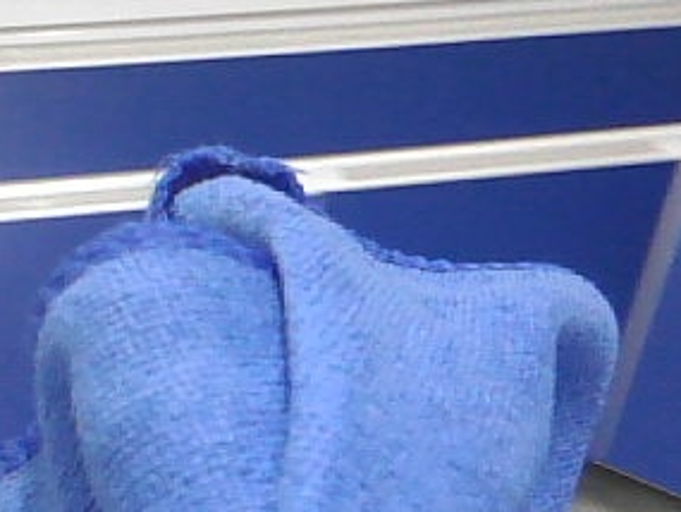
> Distance from pixel 228,381 to pixel 91,357? Use meters. Just the number.
0.015
> Depth estimate for pixel 603,175, please. Use meters. Just the number.
1.227
> How far does pixel 228,381 lie from the point of view of this shot? Use meters. Just the number.
0.108
> what depth is pixel 514,75 at
Use meters. Just the number.
1.130
> Please determine whether pixel 474,340 is closer to the camera than pixel 283,63. Reply YES or NO.
YES
> What's the difference between how far pixel 459,101 is and how far pixel 91,357 is from the camera? Use meters. Just the number.
1.014
